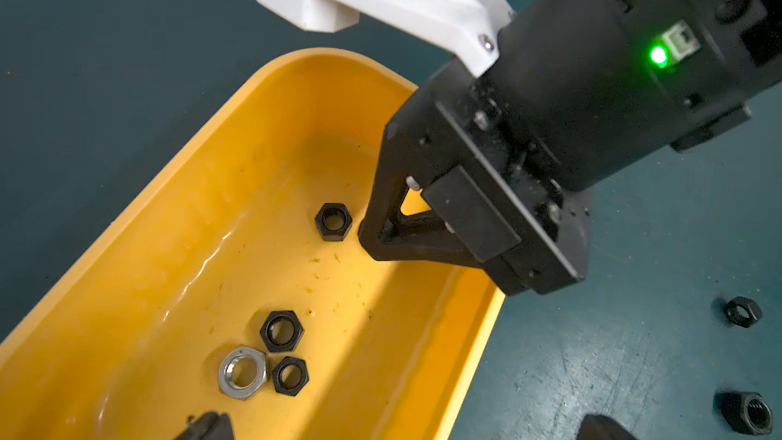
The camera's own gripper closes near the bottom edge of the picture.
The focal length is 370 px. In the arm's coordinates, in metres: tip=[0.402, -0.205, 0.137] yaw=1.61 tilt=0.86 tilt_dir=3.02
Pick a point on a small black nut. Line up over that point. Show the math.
Small black nut: pixel (332, 216)
Going straight down, the gripper lands at: (367, 407)
Gap right in the picture ≈ -0.026 m
Gap up in the picture ≈ 0.106 m
Picture right, in the arm's axes = (cos(yaw), sin(yaw)) = (cos(1.61), sin(1.61)) = (-0.039, 0.999)
Picture up, in the arm's axes = (-sin(yaw), cos(yaw)) = (-0.999, -0.039)
Move = gap right · picture right + gap up · picture up = -0.026 · (-0.039, 0.999) + 0.106 · (-0.999, -0.039) = (-0.105, -0.030) m
Goal = tip + move = (0.402, -0.205) + (-0.105, -0.030) = (0.297, -0.235) m
Length of the move = √((-0.105)² + (-0.030)²) = 0.109 m
Lined up to begin with (within 0.02 m)? 0.109 ≥ 0.02, so no
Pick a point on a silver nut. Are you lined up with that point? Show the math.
Silver nut: pixel (238, 392)
Going straight down, the gripper lands at: (367, 407)
Gap right in the picture ≈ -0.068 m
Gap up in the picture ≈ 0.008 m
Picture right, in the arm's axes = (cos(yaw), sin(yaw)) = (cos(1.61), sin(1.61)) = (-0.039, 0.999)
Picture up, in the arm's axes = (-sin(yaw), cos(yaw)) = (-0.999, -0.039)
Move = gap right · picture right + gap up · picture up = -0.068 · (-0.039, 0.999) + 0.008 · (-0.999, -0.039) = (-0.005, -0.068) m
Goal = tip + move = (0.402, -0.205) + (-0.005, -0.068) = (0.397, -0.273) m
Length of the move = √((-0.005)² + (-0.068)²) = 0.068 m
Lined up (within 0.02 m)? 0.068 ≥ 0.02, so no
